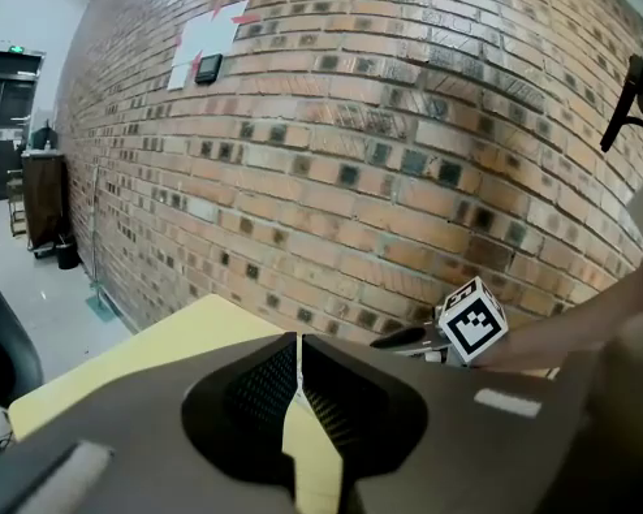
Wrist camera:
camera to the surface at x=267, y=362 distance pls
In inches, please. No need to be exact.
About 3 inches
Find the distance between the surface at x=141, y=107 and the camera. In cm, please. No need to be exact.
About 47 centimeters
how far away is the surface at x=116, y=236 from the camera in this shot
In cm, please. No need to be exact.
About 73 centimeters
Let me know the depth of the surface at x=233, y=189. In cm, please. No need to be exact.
About 47 centimeters
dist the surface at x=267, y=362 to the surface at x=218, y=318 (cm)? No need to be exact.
About 52 centimeters
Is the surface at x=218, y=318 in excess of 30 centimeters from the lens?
Yep
